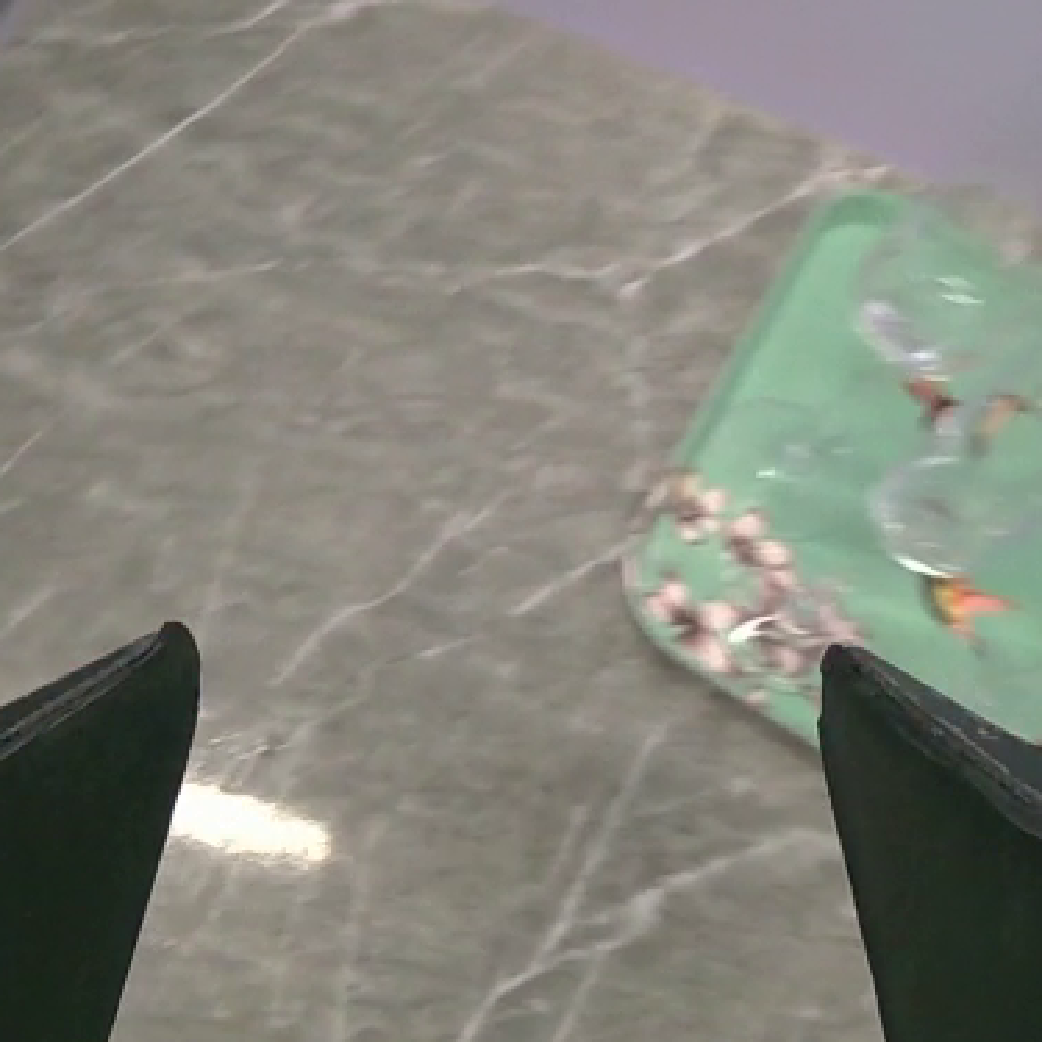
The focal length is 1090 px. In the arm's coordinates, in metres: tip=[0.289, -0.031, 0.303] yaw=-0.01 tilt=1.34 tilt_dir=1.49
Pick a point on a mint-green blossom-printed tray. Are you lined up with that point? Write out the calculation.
Mint-green blossom-printed tray: at (740, 590)
Going straight down, the gripper lands at: (317, 906)
Error right in the picture: about 0.173 m
Error up in the picture: about 0.144 m
Picture right, in the arm's axes = (cos(yaw), sin(yaw)) = (cos(-0.01), sin(-0.01)) = (1.000, -0.010)
Picture up, in the arm's axes = (-sin(yaw), cos(yaw)) = (0.010, 1.000)
Move = error right * picture right + error up * picture up = 0.173 * (1.000, -0.010) + 0.144 * (0.010, 1.000) = (0.174, 0.142) m
Target = tip + move = (0.289, -0.031) + (0.174, 0.142) = (0.463, 0.111) m
Length of the move = sqrt(0.174^2 + 0.142^2) = 0.225 m
Lined up (within 0.02 m)? 0.225 >= 0.02, so no
